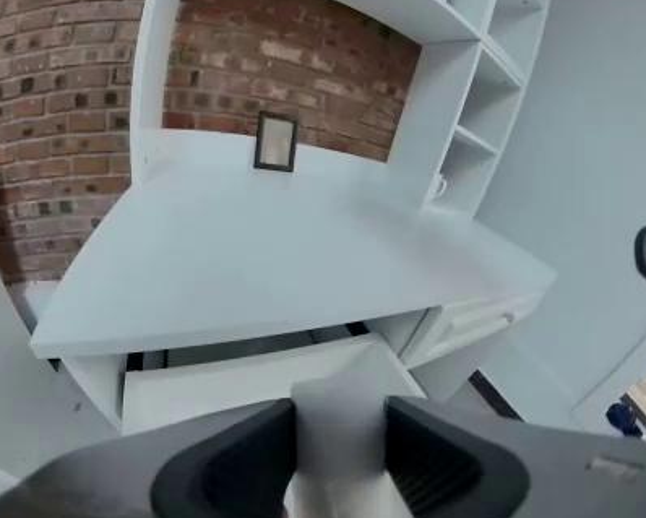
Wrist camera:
Prompt: How big is the depth gap between the spot at (260,184) and the desk drawer @ (231,380)?
[1] 39.8 centimetres [2] 16.1 centimetres [3] 25.3 centimetres
Response: 3

Prompt: How big is the depth gap between the spot at (507,283) and the spot at (374,403)?
[1] 28.0 centimetres [2] 48.1 centimetres [3] 16.3 centimetres [4] 82.5 centimetres
Response: 1

Prompt: How big is the depth gap between the spot at (338,70) and the desktop @ (278,250)?
[1] 16.4 centimetres [2] 24.6 centimetres [3] 37.0 centimetres
Response: 3

Prompt: How long would a straight line from the spot at (260,184) to the spot at (338,70) be?
[1] 47.4 centimetres [2] 216.9 centimetres [3] 464.0 centimetres [4] 101.4 centimetres
Response: 1

Prompt: Quick one: how much further out is the spot at (292,161) than the spot at (281,296)?
[1] 202.8 centimetres [2] 44.9 centimetres [3] 95.5 centimetres
Response: 2

Prompt: What's the camera depth reading for the spot at (124,262)?
[1] 19.8 centimetres [2] 32.1 centimetres
Response: 1

Prompt: Estimate how far the desktop @ (278,250) lies from the spot at (124,262) in the physical scene.
[1] 16.1 centimetres [2] 10.3 centimetres
Response: 1

Prompt: Could you work out the distance between the desk drawer @ (231,380) and the spot at (292,161)?
[1] 175.7 centimetres [2] 58.0 centimetres [3] 101.0 centimetres
Response: 2

